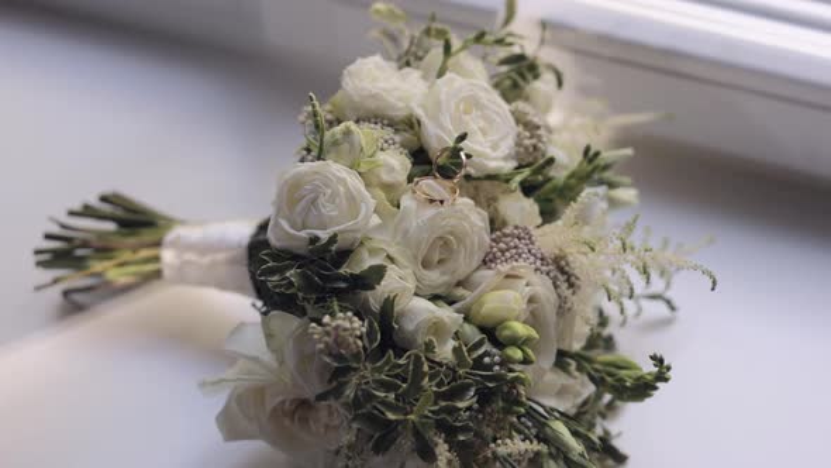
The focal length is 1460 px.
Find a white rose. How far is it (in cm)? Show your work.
Location: (278, 388)
Edge pixels: (252, 324), (303, 454)
Size in pixels = √((303 − 252)² + (454 − 324)²) = 140 px
Physical size ≈ 7.2 cm
Distance = focal length × physical size ÷ size in pixels = 1460 × 7.2 ÷ 140 = 75.1 cm
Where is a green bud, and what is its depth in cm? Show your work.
Location: (350, 144)
Edge pixels: (324, 145), (376, 144)
Size in pixels = √((376 − 324)² + (145 − 144)²) = 52 px
Physical size ≈ 2.6 cm
Distance = focal length × physical size ÷ size in pixels = 1460 × 2.6 ÷ 52 = 73.0 cm
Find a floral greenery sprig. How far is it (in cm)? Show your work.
Location: (306, 276)
Edge pixels: (251, 271), (378, 284)
Size in pixels = √((378 − 251)² + (284 − 271)²) = 128 px
Physical size ≈ 6.2 cm
Distance = focal length × physical size ÷ size in pixels = 1460 × 6.2 ÷ 128 = 70.7 cm
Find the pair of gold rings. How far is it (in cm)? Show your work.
Location: (441, 182)
Edge pixels: (424, 200), (465, 154)
Size in pixels = √((465 − 424)² + (200 − 154)²) = 62 px
Physical size ≈ 3.1 cm
Distance = focal length × physical size ÷ size in pixels = 1460 × 3.1 ÷ 62 = 73.0 cm
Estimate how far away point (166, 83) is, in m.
1.160
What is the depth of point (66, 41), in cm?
120.6
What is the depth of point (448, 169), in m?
0.744
